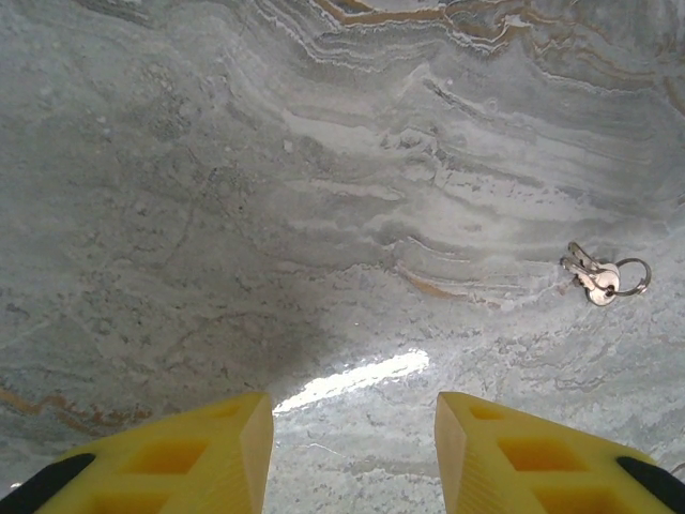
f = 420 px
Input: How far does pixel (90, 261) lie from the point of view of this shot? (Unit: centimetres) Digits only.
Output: 9.1
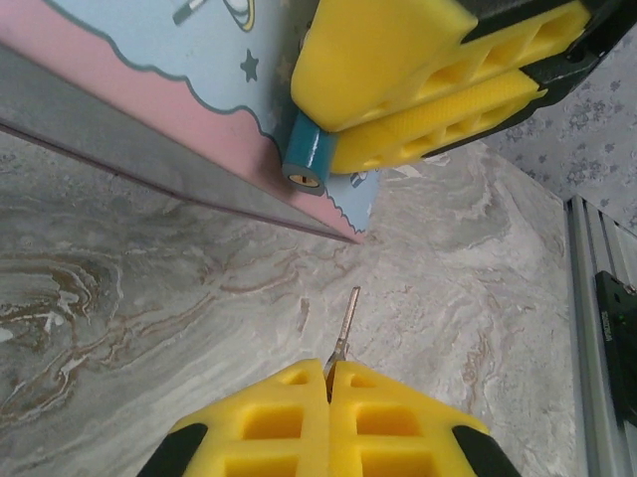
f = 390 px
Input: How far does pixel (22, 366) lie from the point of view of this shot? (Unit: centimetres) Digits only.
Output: 15.4
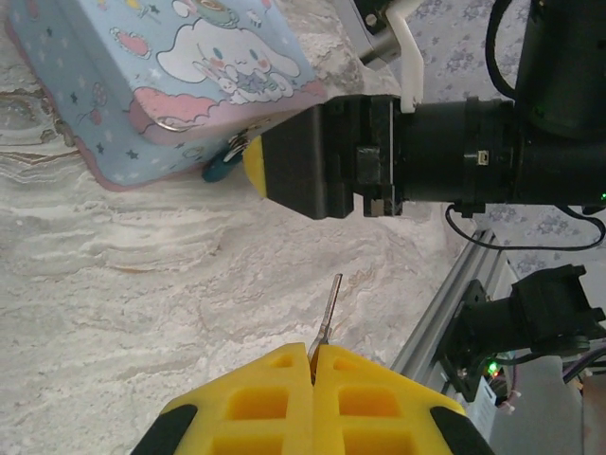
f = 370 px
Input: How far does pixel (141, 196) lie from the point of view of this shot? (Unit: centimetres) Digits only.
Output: 23.8
